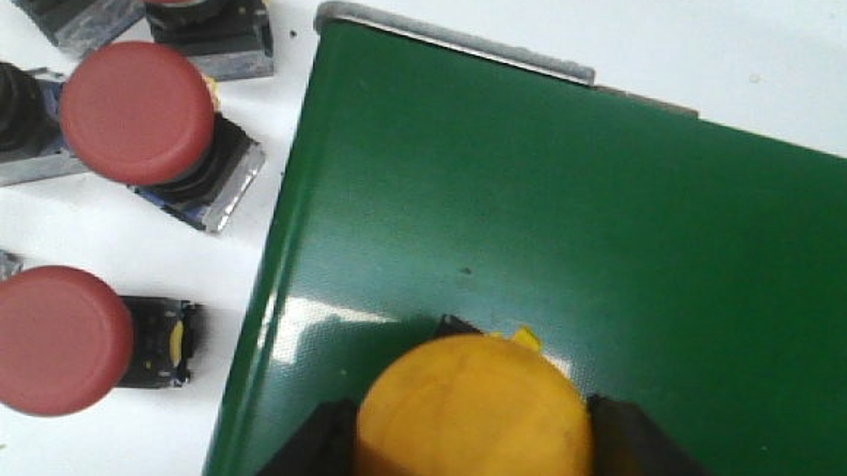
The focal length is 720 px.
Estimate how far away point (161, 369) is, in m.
0.217
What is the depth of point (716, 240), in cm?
20.6
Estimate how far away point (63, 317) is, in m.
0.180
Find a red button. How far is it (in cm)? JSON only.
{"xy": [66, 325], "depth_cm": 18.0}
